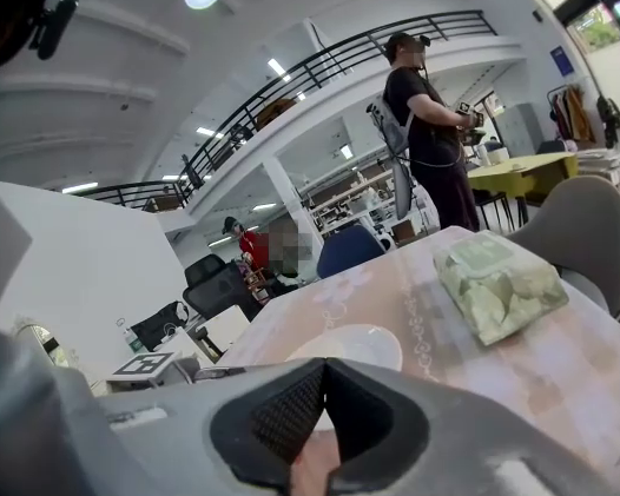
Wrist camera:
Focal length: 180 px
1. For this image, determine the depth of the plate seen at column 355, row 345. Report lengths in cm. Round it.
Relative to the camera, the plate seen at column 355, row 345 sits at a depth of 22 centimetres.
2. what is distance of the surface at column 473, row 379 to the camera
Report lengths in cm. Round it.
Along the camera's viewing axis, the surface at column 473, row 379 is 9 centimetres out.
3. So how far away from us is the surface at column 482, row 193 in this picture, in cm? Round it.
The range from the camera to the surface at column 482, row 193 is 111 centimetres.
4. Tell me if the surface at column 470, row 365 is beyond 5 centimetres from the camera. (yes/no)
Yes.
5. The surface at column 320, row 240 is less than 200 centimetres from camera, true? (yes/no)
No.
